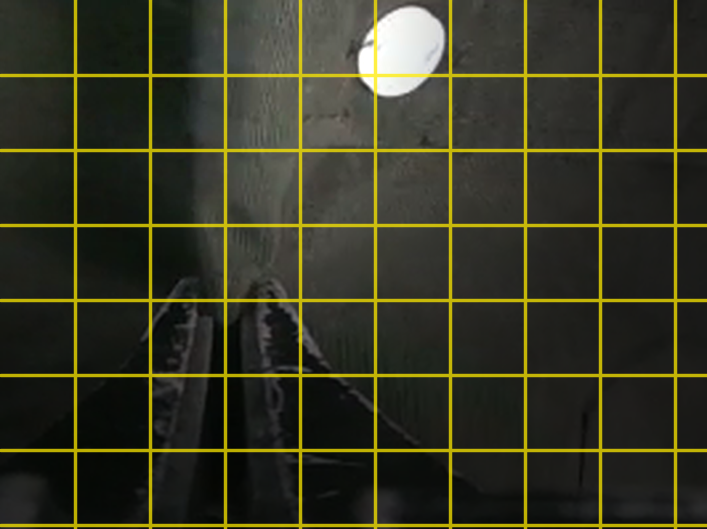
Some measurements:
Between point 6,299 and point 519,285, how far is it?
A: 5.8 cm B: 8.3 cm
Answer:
B: 8.3 cm
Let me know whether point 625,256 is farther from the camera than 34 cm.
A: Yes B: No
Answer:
B: No
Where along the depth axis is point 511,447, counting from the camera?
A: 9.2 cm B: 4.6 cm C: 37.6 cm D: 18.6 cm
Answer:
D: 18.6 cm
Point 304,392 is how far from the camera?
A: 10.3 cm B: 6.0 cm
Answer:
A: 10.3 cm
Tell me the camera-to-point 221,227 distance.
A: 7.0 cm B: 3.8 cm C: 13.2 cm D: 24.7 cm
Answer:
C: 13.2 cm
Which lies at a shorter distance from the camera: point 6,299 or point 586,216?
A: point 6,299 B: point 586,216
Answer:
A: point 6,299
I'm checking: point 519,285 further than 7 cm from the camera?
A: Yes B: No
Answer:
A: Yes
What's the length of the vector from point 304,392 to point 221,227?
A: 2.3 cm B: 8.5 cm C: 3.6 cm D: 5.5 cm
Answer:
C: 3.6 cm
